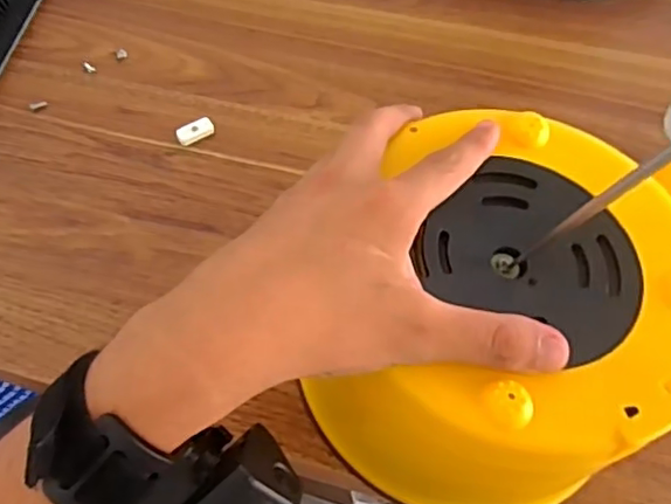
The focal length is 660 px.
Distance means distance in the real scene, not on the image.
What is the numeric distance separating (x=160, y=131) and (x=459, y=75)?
0.23 m

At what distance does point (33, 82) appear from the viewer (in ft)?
1.50

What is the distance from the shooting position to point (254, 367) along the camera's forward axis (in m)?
0.22

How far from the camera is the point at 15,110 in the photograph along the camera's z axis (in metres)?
0.44

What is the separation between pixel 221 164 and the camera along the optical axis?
17.24 inches

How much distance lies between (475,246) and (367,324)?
0.08 m

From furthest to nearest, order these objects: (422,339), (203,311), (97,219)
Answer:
1. (97,219)
2. (422,339)
3. (203,311)

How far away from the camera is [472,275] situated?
0.961ft

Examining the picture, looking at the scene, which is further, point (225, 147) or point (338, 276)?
point (225, 147)

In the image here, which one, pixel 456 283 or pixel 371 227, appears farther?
pixel 456 283

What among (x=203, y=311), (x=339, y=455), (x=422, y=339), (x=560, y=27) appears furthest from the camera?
(x=560, y=27)

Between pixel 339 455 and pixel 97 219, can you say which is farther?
pixel 97 219

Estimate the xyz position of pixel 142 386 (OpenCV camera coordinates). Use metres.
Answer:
(-0.064, 0.044, 0.216)

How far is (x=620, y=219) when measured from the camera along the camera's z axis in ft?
1.00

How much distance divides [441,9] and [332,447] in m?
0.35

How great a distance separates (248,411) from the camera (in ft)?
1.20

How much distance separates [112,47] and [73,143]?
9.5 centimetres

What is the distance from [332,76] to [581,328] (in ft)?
0.90

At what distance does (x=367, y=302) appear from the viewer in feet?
0.79

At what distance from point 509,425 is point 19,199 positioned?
0.33m

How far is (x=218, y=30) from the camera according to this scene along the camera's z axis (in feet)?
1.64

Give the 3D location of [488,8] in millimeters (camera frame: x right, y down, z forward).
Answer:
(119, -194, 532)

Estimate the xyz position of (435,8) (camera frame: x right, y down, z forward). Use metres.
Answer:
(0.079, -0.196, 0.532)
